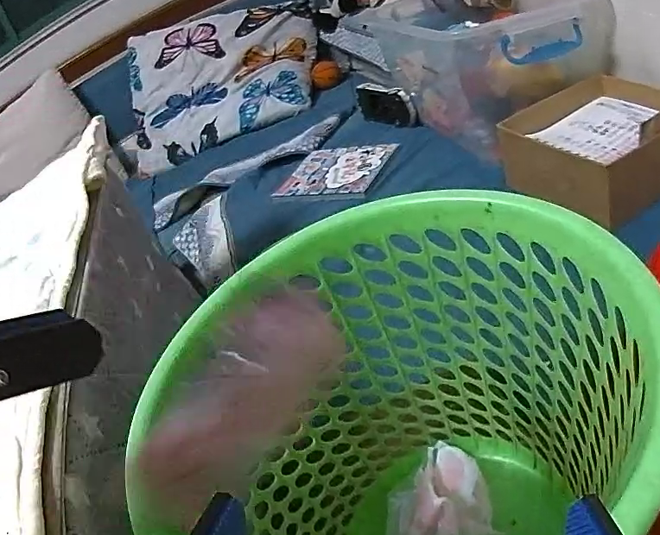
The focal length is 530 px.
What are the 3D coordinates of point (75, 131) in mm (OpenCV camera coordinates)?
(-810, -456, 1525)

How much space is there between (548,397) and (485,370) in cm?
5.3

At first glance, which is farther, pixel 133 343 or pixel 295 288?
pixel 133 343

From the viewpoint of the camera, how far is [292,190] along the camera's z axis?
3.343ft

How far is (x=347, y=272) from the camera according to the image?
1.151ft

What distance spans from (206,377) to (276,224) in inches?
25.92

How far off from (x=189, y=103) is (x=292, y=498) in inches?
55.32

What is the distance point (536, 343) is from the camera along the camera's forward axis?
32.8 cm

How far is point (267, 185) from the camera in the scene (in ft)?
3.544

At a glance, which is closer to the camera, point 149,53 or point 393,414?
point 393,414

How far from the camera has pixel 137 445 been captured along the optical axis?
0.817 feet

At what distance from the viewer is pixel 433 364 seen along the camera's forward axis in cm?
39.1

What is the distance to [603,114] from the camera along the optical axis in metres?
0.757

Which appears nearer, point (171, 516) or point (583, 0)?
point (171, 516)

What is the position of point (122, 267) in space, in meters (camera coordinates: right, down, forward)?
(-0.197, -0.006, 0.481)

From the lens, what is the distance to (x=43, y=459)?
0.227 metres

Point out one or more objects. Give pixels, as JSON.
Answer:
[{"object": "cardboard box", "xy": [609, 152]}, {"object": "clear storage tub", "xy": [488, 40]}]

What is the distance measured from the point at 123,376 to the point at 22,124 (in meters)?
1.505
